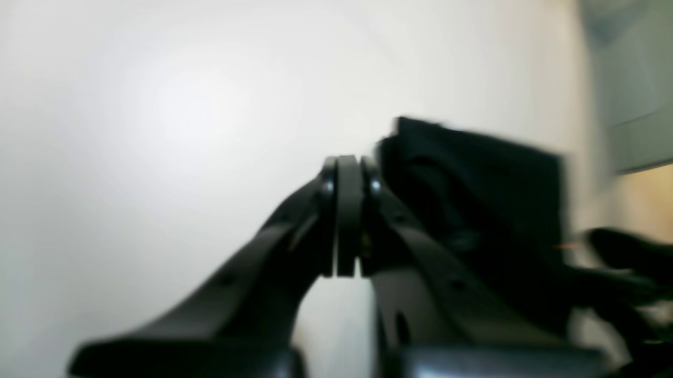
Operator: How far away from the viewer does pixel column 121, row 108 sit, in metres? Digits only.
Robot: 0.17
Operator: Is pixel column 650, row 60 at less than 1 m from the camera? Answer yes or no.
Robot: yes
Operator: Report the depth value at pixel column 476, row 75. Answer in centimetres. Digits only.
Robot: 38
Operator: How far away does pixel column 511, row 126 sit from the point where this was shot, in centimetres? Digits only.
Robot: 40
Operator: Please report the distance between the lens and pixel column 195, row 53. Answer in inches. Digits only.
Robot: 8
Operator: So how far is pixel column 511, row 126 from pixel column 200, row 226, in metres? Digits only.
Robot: 0.41
